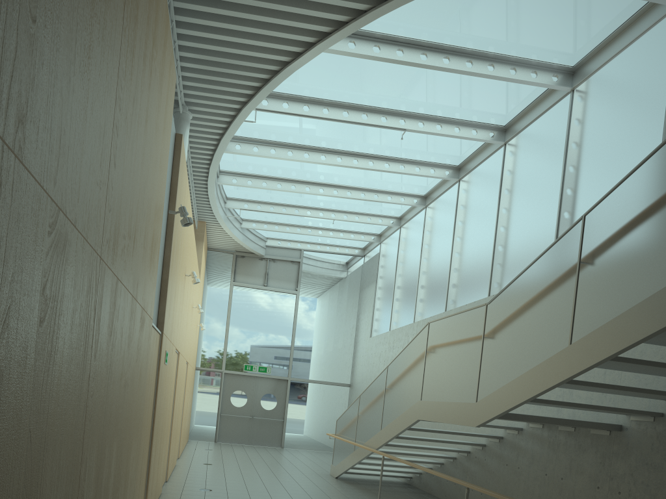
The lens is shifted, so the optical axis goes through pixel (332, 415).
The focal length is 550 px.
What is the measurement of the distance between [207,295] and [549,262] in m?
13.1

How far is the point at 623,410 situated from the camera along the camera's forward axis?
5.11m

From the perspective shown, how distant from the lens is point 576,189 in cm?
690

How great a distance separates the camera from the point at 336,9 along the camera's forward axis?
544 cm

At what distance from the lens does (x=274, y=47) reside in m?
6.03

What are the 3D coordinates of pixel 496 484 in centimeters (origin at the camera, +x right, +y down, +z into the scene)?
(238, 101, 803)

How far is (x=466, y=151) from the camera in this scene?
31.9 ft

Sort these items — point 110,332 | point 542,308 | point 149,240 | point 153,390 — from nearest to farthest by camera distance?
point 110,332
point 149,240
point 542,308
point 153,390

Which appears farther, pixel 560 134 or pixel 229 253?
pixel 229 253

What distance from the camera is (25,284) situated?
1.60 metres

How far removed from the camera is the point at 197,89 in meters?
7.06

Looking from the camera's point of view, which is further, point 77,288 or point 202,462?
point 202,462

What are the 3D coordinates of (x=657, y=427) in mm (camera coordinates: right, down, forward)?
(3083, 125, 5255)

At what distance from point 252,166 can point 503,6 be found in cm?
598

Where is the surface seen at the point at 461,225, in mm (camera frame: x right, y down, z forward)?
(2378, -3501, 10229)

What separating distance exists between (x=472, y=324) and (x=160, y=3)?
151 inches

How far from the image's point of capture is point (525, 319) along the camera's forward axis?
190 inches

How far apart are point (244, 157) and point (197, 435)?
837 cm

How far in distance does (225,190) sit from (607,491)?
10.3 metres

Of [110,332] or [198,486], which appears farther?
[198,486]

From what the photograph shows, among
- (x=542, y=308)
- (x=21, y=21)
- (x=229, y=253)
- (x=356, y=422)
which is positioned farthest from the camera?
(x=229, y=253)

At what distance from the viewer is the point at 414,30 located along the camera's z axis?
6.44 meters

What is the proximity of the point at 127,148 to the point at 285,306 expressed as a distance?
45.7ft
